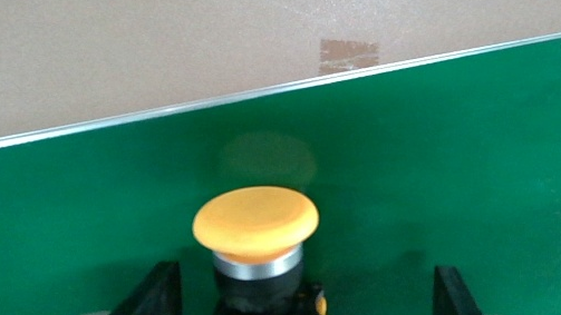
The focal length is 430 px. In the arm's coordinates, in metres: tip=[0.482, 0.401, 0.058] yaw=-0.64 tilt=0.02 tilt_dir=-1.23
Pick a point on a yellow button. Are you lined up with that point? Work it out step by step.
Yellow button: at (258, 250)
Going straight down, the gripper lands at: (311, 275)
Gap right in the image ≈ -0.014 m
Gap up in the image ≈ 0.024 m
Image right, in the arm's axes = (cos(yaw), sin(yaw)) = (cos(-0.64), sin(-0.64)) = (0.802, -0.597)
Image up, in the arm's axes = (-sin(yaw), cos(yaw)) = (0.597, 0.802)
Move = gap right × image right + gap up × image up = -0.014 × (0.802, -0.597) + 0.024 × (0.597, 0.802) = (0.003, 0.028) m
Target = tip + move = (0.482, 0.401) + (0.003, 0.028) = (0.485, 0.429) m
Distance to move = √(0.003² + 0.028²) = 0.028 m
Lined up (within 0.02 m)? 0.028 ≥ 0.02, so no
